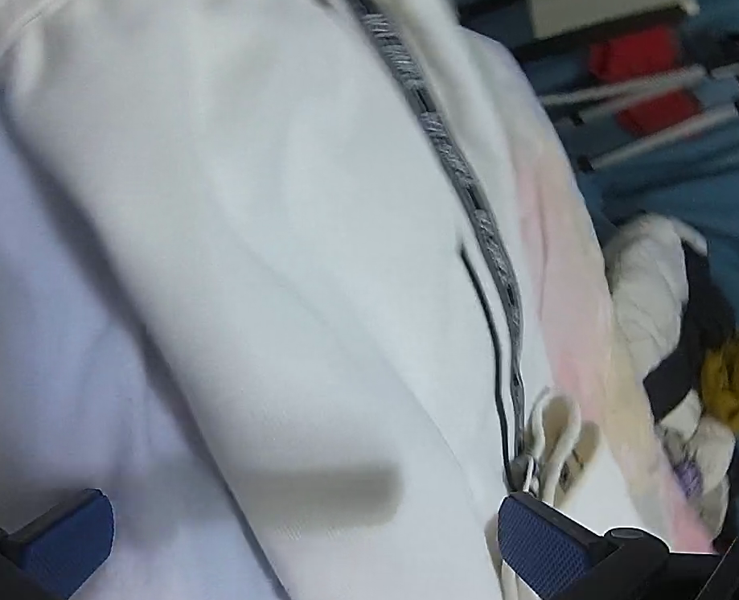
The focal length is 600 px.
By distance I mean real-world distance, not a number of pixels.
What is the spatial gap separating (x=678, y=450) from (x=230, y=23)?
139.7 centimetres

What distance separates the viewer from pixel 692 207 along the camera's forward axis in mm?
1552

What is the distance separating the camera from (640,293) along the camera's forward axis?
1263 millimetres

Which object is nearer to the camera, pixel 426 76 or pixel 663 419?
pixel 426 76

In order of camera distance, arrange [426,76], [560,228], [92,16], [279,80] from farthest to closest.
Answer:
[560,228] → [426,76] → [279,80] → [92,16]

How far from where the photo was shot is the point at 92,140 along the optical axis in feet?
0.457

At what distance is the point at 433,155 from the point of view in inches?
10.54

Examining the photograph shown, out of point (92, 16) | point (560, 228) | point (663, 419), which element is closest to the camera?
point (92, 16)

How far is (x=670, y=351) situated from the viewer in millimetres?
1307

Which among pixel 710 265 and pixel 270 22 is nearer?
pixel 270 22

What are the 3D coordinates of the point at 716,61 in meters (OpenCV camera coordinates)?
(0.868, -0.603, 1.234)

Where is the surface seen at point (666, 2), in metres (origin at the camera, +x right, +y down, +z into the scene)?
(0.628, -0.628, 1.042)

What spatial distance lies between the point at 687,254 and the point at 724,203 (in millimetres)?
204

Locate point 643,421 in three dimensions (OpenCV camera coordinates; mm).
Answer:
(379, 158, 757)

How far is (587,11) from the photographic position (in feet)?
3.811

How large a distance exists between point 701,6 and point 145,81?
1733 mm

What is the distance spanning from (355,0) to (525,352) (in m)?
0.212

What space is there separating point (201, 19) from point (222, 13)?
0.036ft

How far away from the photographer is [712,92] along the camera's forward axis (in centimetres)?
130.2

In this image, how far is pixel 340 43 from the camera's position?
23.1 centimetres

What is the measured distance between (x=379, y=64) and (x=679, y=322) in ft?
4.426

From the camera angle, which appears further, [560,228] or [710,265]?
[710,265]

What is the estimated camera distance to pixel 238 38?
178 millimetres
